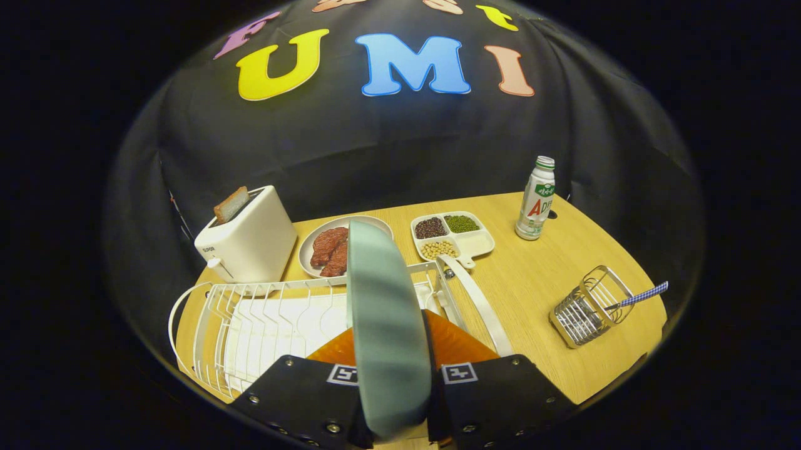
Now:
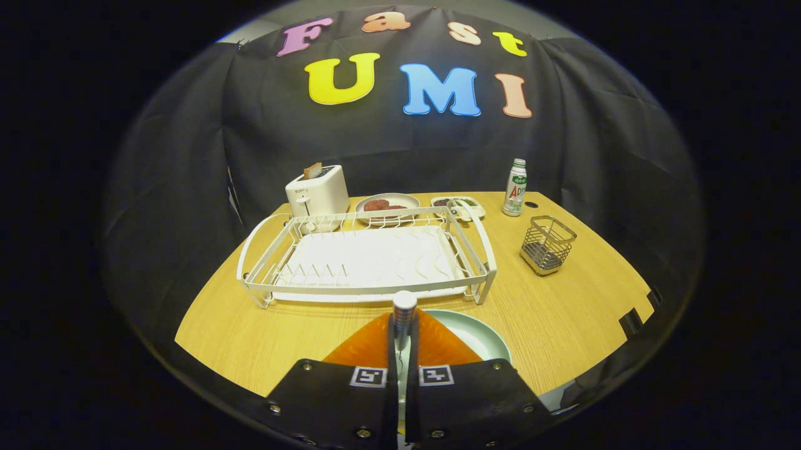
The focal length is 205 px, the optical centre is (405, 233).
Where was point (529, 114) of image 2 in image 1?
[531, 92]
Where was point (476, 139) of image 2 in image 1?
[467, 124]
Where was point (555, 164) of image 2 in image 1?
[563, 153]
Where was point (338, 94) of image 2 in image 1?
[273, 85]
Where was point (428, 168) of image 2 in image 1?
[404, 168]
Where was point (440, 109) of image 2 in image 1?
[415, 86]
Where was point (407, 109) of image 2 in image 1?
[367, 89]
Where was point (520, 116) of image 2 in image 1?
[521, 94]
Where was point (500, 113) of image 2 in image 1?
[496, 90]
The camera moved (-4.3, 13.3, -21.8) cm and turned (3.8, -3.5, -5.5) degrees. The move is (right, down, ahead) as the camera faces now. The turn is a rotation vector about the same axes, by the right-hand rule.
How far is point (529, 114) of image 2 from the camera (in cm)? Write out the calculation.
Same point in image 1: (531, 92)
Lens distortion: too large to triangulate
Estimated depth ≈ 70.7 cm
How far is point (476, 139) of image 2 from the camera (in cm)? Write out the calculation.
Same point in image 1: (467, 124)
Lens distortion: too large to triangulate
Estimated depth ≈ 79.0 cm
